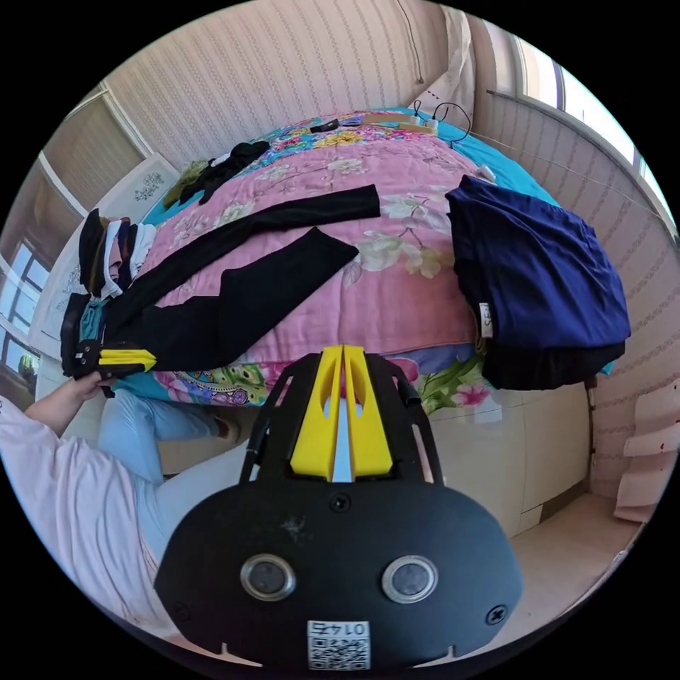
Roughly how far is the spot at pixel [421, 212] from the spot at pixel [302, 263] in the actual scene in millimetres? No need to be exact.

213 mm

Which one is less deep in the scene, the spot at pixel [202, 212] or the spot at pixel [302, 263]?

the spot at pixel [302, 263]

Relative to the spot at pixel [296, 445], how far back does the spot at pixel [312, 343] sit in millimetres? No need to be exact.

172 mm

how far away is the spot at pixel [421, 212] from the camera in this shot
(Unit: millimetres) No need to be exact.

267 mm

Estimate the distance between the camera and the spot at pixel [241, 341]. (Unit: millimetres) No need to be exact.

248 mm

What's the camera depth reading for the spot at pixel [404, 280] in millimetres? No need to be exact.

229 mm

